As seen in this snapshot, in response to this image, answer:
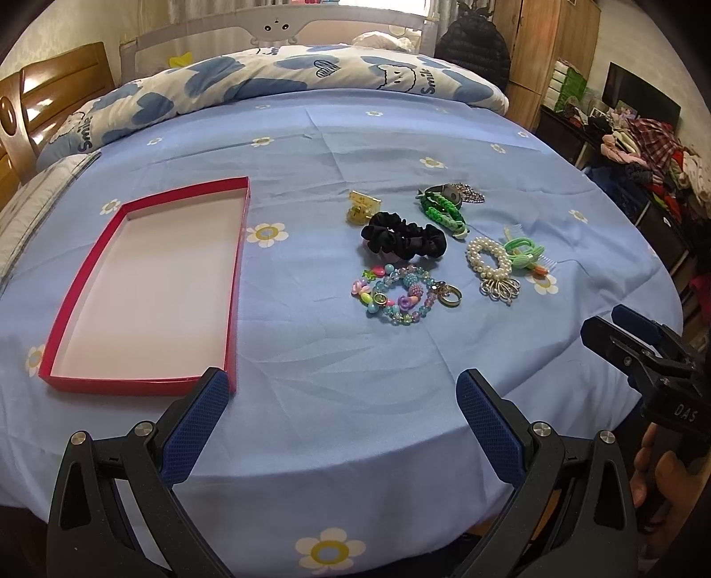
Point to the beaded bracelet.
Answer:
(400, 296)

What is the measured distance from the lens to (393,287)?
24.6 cm

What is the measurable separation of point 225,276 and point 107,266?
0.603 feet

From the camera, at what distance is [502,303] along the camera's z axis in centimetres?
24.2

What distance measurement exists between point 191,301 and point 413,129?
0.610 m

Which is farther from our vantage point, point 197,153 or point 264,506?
point 197,153

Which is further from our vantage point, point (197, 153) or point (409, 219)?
point (197, 153)

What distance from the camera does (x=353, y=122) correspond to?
55.4 centimetres

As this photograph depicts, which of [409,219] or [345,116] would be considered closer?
[409,219]

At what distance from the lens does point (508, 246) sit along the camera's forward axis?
0.286 m

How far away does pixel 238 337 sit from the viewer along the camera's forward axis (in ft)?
0.675

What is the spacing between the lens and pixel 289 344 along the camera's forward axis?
0.205 m

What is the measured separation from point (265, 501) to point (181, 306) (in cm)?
18.0

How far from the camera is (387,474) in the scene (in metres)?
0.141

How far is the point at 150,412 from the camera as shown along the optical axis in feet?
0.497

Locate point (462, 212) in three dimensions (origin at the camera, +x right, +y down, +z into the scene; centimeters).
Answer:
(16.6, -11.2, 34.4)

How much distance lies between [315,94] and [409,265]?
0.772 meters

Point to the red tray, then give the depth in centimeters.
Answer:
[163, 282], 23.9 centimeters

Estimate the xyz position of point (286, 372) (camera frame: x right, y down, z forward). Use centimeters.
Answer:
(-4.1, 5.8, 18.9)
